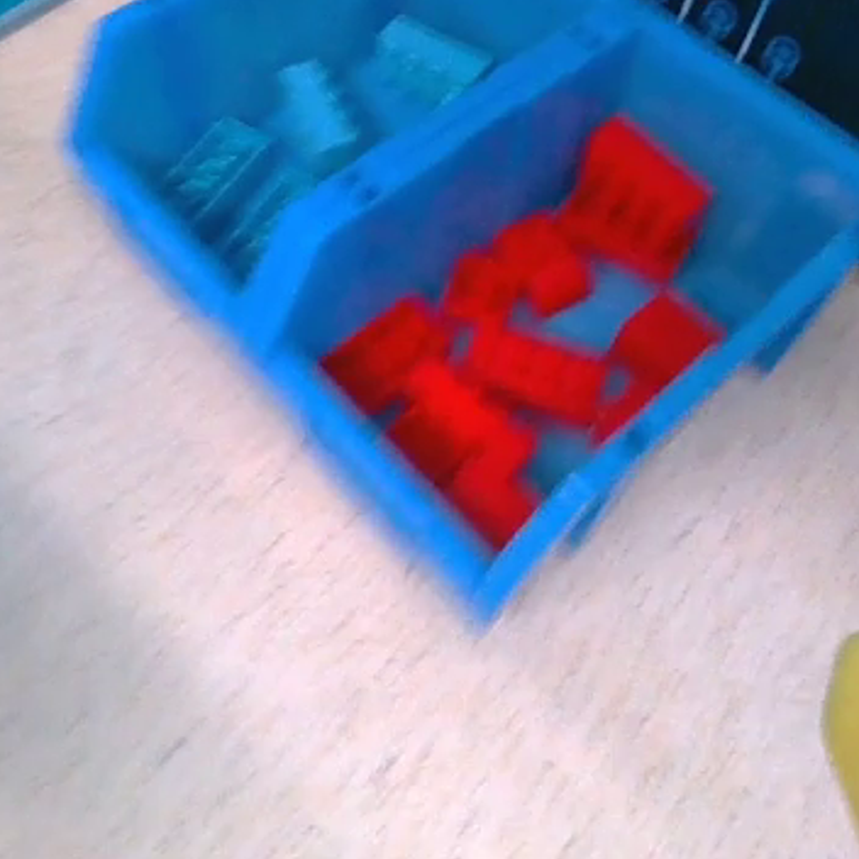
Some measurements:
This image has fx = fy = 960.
**Question:** Quick one: depth of the light blue bricks at (x=308, y=123)? In cm, please. Round it. Number only.
**Answer:** 51

**Question:** How far away along the pointing direction is the blue bin at (x=213, y=284) from the gripper fingertips? In cm, please. Round it. Number only.
**Answer:** 32

**Question:** Which way to the light blue bricks at (x=308, y=123) from the tool tip, left or right?
**Answer:** left

**Question:** You're trying to reach the blue bin at (x=213, y=284). Move left or right?
**Answer:** left

**Question:** Question for the scene: gripper goes 40cm ahead in its facing direction — is the red bricks at (x=525, y=342) still beyond it? (yes/no)
**Answer:** No

